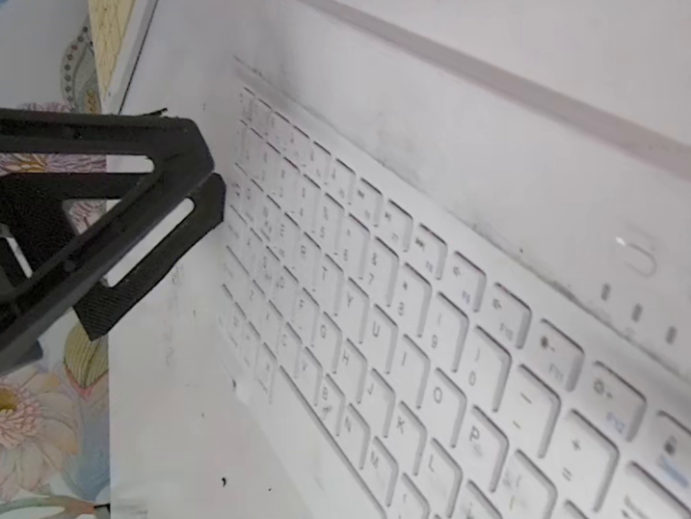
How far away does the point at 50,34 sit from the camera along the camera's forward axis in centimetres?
57.9

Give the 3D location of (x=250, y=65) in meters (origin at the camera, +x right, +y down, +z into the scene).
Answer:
(-0.032, -0.069, 0.280)

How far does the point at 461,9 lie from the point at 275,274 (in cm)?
13.4

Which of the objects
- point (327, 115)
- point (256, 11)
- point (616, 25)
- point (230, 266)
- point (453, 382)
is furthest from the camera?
point (230, 266)

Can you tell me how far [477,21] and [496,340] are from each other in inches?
2.73

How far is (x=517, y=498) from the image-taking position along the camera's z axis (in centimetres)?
14.2

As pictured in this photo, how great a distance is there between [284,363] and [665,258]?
17.9 centimetres

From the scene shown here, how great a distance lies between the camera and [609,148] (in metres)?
0.118

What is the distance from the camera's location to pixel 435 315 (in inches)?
6.70

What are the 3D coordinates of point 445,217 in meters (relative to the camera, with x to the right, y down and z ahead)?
(0.026, -0.010, 0.165)

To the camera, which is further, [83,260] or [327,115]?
[327,115]

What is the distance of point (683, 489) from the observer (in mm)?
103

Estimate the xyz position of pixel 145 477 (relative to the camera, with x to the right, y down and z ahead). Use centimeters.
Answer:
(-12.5, 13.7, 47.4)

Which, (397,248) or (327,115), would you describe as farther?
(327,115)

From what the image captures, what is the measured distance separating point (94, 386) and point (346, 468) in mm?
467

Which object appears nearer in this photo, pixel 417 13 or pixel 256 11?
pixel 417 13

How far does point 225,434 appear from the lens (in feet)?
1.067

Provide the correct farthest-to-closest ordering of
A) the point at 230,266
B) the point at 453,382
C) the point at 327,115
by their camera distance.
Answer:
the point at 230,266, the point at 327,115, the point at 453,382

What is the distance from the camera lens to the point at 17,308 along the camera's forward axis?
186mm

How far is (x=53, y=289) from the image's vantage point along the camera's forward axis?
19.0 cm

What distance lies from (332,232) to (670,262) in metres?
0.131

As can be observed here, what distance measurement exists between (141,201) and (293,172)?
6.1cm

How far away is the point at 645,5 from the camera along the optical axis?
0.111 meters
